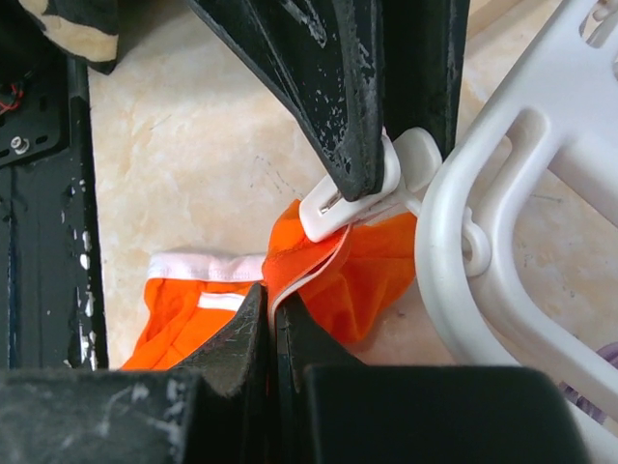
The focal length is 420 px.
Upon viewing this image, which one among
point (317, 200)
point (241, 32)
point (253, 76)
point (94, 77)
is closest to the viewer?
point (241, 32)

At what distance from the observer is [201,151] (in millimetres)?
300

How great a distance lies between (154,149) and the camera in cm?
30.8

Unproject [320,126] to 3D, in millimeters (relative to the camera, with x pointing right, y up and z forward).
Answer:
(3, 25, 101)

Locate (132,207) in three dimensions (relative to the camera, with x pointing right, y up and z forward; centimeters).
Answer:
(-12.8, 1.8, 29.6)

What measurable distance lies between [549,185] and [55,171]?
346 millimetres

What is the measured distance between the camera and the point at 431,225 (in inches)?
3.57

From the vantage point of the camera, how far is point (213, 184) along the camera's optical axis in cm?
28.9

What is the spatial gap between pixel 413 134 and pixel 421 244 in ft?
0.099

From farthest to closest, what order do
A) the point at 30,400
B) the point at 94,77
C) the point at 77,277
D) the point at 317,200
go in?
the point at 94,77 → the point at 77,277 → the point at 317,200 → the point at 30,400

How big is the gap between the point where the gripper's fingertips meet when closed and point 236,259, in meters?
0.119

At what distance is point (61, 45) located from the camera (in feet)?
1.039

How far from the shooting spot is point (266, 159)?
0.287 metres

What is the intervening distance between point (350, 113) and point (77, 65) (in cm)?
35.5

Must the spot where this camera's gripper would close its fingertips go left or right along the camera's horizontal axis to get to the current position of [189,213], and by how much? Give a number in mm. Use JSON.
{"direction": "left", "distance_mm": 72}

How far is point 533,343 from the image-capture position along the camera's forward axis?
0.305 feet

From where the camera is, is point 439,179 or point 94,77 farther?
point 94,77

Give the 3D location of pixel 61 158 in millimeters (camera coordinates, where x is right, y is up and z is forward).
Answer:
(-196, 59, 320)

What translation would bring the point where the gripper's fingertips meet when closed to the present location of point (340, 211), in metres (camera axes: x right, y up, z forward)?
(0.020, 0.027, -0.030)

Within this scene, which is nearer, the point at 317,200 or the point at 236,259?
the point at 317,200

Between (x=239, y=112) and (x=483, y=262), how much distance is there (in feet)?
0.817

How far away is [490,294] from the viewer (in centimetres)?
9.1

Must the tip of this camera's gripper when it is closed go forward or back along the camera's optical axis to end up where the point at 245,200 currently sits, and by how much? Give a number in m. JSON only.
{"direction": "forward", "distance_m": 0.133}

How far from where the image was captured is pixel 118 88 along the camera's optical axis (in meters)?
0.333

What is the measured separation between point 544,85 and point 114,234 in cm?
27.6

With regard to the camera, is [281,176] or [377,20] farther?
[281,176]

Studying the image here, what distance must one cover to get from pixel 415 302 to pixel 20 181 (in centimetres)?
31.0
